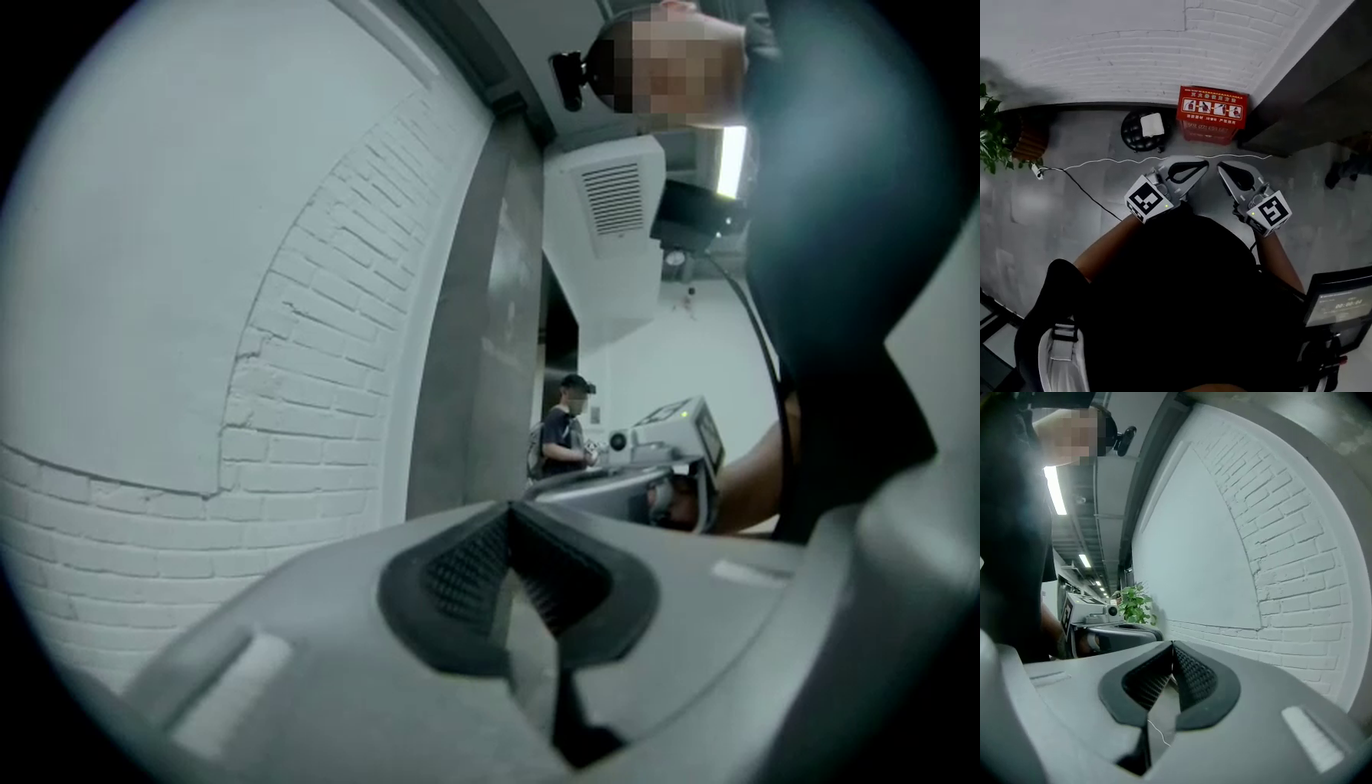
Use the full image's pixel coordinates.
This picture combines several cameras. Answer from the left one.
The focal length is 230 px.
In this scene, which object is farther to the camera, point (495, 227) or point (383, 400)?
point (495, 227)

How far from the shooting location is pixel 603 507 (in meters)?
0.12

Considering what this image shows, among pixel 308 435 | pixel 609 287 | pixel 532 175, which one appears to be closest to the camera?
pixel 308 435

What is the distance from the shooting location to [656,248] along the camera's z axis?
161.3 centimetres

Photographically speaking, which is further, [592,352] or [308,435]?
[592,352]

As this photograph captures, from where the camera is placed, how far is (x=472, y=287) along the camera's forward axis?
659 mm

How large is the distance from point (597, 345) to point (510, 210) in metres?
2.71

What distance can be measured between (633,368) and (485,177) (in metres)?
2.86

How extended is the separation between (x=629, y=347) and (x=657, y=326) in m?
0.53

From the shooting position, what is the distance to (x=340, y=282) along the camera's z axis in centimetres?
47.1

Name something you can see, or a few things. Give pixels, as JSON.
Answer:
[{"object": "person", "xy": [567, 430]}]

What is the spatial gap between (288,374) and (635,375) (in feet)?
10.98

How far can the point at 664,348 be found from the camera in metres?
2.72

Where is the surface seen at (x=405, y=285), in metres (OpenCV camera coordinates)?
(-0.276, -0.313, 0.640)

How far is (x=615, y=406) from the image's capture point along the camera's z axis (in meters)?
2.84

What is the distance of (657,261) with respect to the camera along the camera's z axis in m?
1.75

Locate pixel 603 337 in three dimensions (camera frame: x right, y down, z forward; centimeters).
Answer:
(151.4, -72.7, 308.1)

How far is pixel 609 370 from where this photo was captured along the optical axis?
9.729 ft
